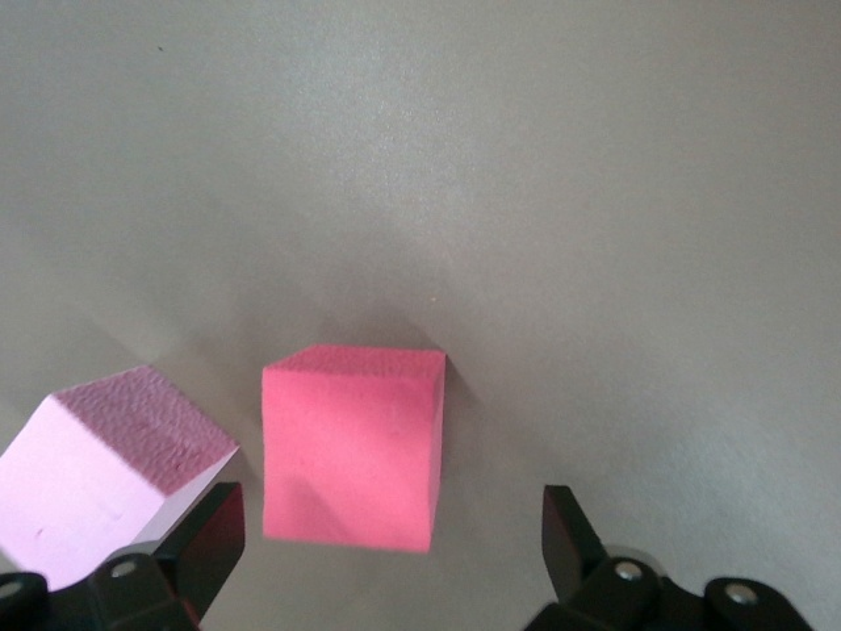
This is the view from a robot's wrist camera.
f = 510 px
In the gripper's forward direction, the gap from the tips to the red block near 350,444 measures 1.1 cm.
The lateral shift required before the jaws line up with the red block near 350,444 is 1.5 cm to the left.
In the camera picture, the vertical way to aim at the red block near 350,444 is up.
